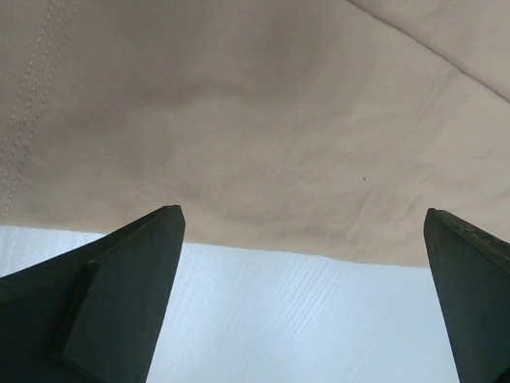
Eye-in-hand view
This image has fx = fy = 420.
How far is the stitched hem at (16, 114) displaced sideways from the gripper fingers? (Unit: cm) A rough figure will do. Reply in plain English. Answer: Taken left-right from the claw, the stitched hem at (16, 114) is located 10 centimetres to the left.
